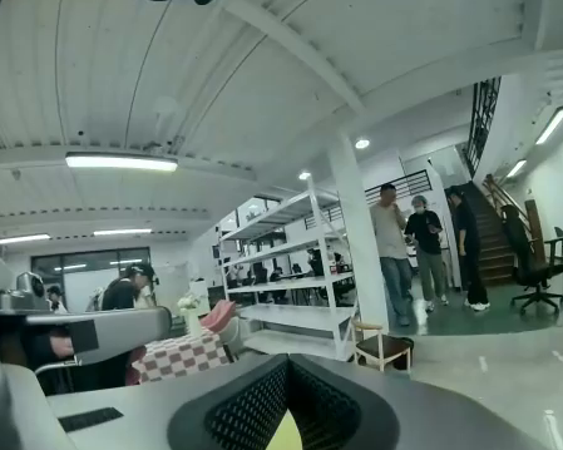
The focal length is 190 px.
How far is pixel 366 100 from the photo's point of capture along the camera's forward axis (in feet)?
5.91

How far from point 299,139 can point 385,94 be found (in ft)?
3.83

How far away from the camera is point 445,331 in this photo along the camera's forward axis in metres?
1.27

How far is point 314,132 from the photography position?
228.5cm

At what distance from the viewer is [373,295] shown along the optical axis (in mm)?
1634

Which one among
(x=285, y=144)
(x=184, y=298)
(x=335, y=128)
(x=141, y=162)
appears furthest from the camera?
(x=285, y=144)

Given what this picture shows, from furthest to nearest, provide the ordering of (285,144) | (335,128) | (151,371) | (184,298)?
(285,144)
(335,128)
(184,298)
(151,371)

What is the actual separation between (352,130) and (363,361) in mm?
2537

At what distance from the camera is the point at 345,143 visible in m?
2.01

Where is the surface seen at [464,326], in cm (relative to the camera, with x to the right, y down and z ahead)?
(182.5, 93.3, 121.8)

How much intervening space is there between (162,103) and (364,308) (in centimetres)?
254.1

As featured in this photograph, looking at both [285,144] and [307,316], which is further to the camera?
[285,144]

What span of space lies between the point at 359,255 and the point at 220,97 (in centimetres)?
203.3

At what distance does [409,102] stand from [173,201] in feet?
12.51

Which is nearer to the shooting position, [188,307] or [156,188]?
[188,307]

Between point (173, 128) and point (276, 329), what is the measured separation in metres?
3.09

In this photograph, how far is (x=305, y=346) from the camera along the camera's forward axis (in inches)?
77.45

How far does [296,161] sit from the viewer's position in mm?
2483

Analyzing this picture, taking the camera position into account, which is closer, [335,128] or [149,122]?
[149,122]

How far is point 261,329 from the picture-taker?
9.651 feet

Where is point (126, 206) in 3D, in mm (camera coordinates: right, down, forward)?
(-2836, -439, 2988)

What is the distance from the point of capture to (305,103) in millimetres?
1899

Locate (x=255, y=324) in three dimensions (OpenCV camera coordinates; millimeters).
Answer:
(-471, 1679, 2935)
